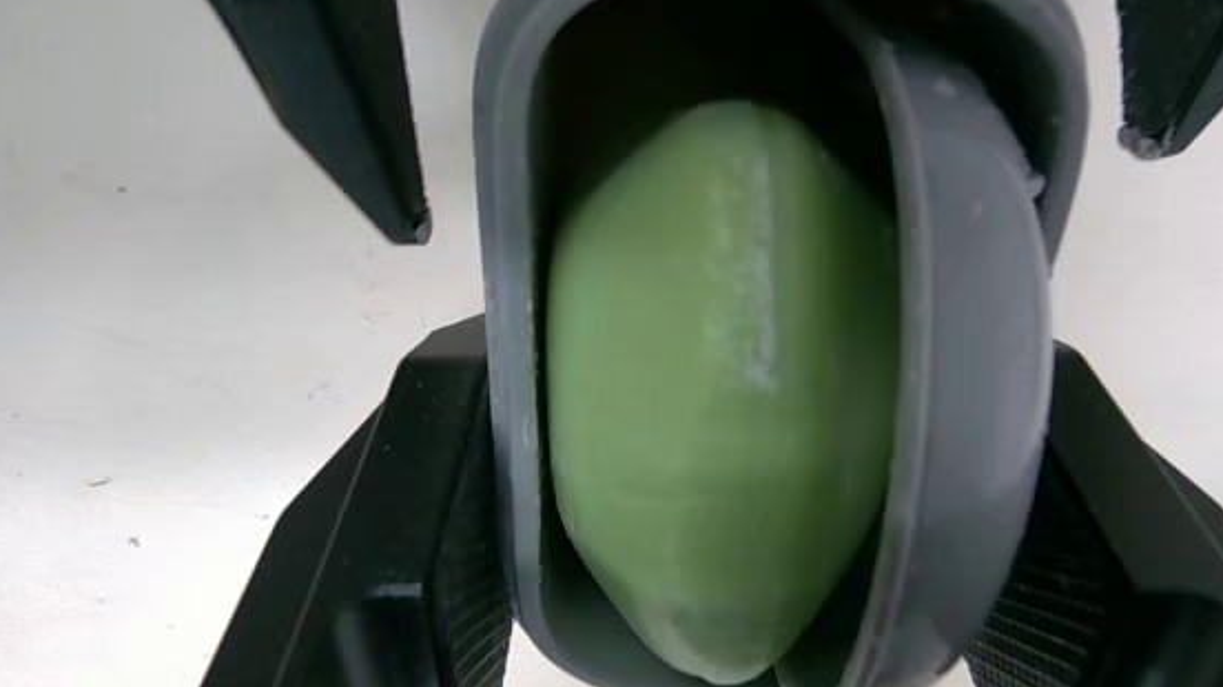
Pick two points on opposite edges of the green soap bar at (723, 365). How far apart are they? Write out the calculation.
True span ≈ 4.3 cm
Edges: (723, 103), (723, 683)
Span in the image = 683 − 103 = 580 px
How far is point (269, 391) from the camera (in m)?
0.141
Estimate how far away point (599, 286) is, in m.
0.061
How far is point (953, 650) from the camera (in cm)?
6.2
